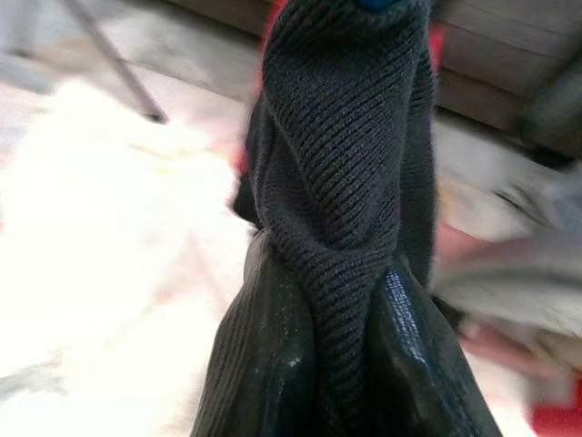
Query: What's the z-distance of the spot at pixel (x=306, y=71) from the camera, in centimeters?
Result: 6.4 cm
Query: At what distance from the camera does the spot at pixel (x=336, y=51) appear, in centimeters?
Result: 6.2 cm
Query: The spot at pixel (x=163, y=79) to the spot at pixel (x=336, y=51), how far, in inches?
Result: 42.6 in
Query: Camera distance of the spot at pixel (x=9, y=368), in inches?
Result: 26.8 in
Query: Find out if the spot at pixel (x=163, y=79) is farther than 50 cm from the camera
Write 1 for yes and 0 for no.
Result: 1
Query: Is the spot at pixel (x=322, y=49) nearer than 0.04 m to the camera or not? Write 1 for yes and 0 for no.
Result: 0
